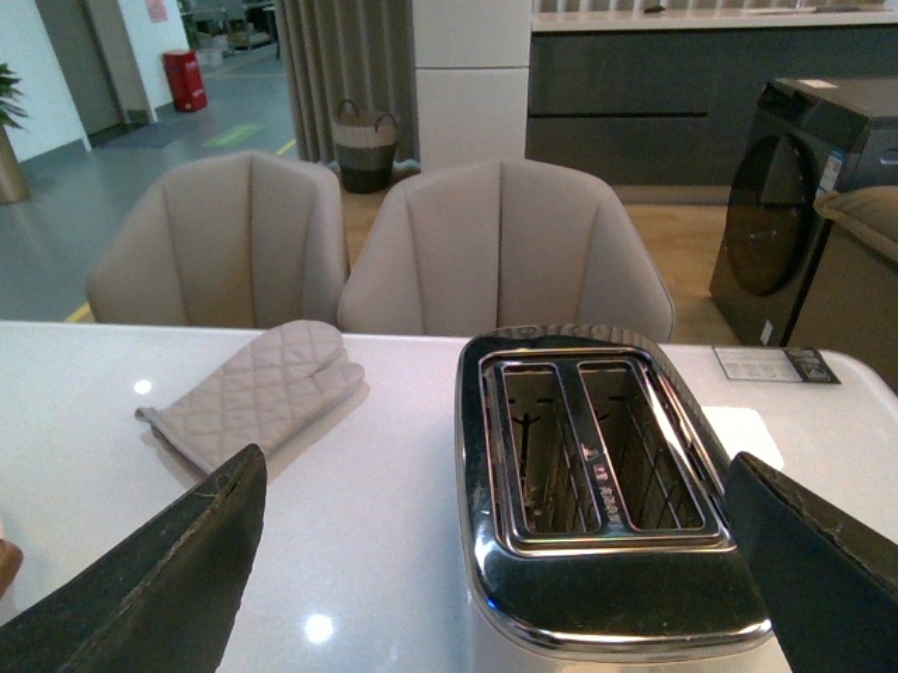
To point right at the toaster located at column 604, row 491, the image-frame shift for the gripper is down.
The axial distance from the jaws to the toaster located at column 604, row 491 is 143 millimetres.
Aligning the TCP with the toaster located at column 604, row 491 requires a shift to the right.
